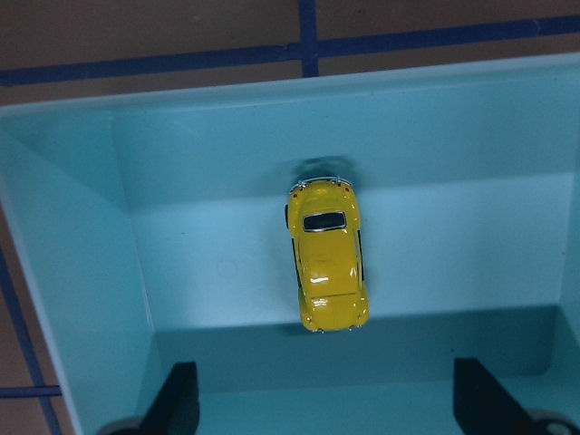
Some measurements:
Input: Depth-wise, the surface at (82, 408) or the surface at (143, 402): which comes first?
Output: the surface at (82, 408)
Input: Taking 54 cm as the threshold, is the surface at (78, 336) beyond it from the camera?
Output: no
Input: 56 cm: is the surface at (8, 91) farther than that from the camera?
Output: no
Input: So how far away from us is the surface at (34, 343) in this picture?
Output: 33.1 cm
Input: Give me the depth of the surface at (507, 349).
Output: 31.4 cm
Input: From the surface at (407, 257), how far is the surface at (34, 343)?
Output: 29.4 cm
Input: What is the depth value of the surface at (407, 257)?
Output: 29.5 cm
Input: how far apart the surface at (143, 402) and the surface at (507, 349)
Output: 27.0 cm
